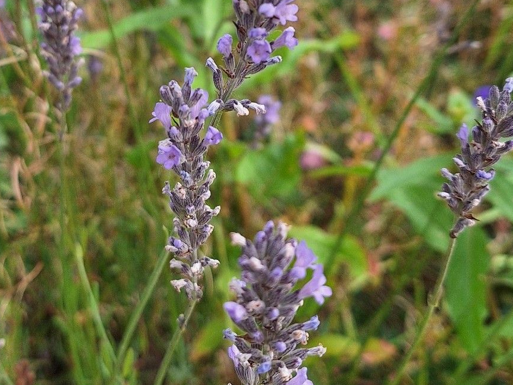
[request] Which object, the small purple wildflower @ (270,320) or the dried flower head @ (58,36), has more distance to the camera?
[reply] The dried flower head.
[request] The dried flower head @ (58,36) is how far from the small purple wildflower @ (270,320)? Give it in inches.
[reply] Roughly 3.6 inches.
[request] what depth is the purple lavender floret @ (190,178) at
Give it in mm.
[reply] Roughly 237 millimeters.
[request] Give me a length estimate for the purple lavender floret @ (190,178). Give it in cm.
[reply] Roughly 5.0 centimeters.
